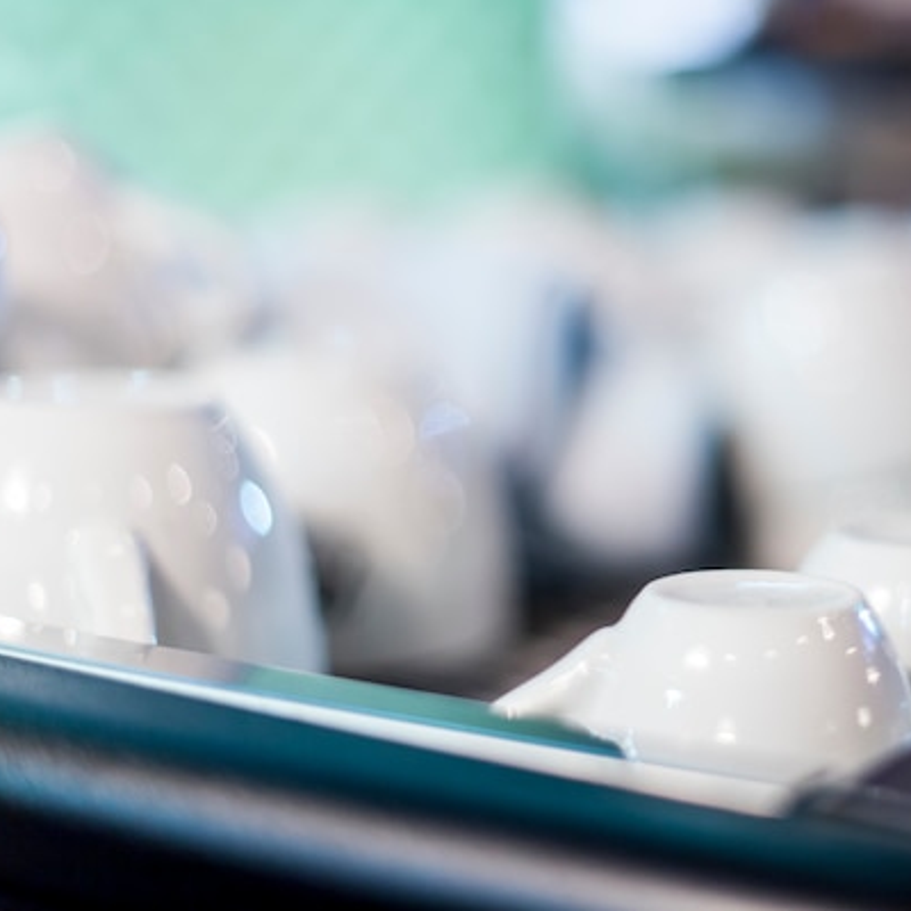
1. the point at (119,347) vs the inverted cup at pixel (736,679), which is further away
The point at (119,347).
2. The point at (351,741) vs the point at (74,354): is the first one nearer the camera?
Yep.
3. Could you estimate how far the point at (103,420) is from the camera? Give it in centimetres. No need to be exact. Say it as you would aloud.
Sixty-four centimetres.
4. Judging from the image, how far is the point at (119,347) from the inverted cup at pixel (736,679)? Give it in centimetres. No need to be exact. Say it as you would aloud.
Thirty centimetres.
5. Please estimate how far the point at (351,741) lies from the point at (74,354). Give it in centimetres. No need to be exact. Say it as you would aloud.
Thirty-one centimetres.
